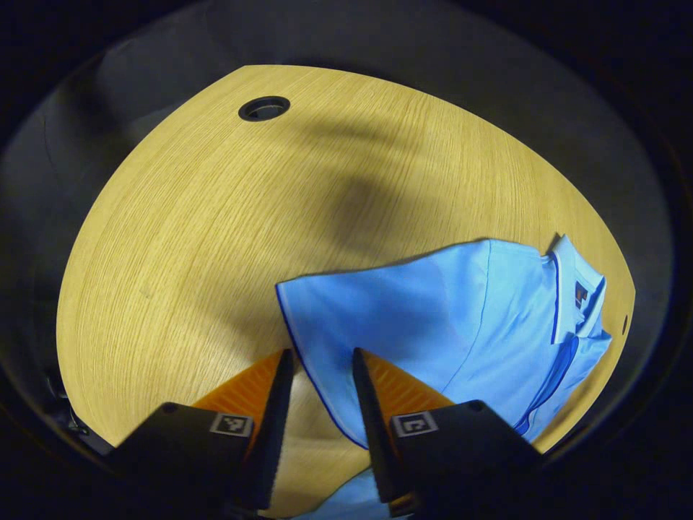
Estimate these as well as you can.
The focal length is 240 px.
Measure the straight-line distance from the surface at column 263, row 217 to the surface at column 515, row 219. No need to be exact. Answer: 0.24 m
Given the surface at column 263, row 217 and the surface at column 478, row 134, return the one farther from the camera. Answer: the surface at column 478, row 134
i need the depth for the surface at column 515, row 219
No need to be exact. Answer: 0.19 m
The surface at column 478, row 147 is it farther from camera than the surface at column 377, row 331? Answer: yes
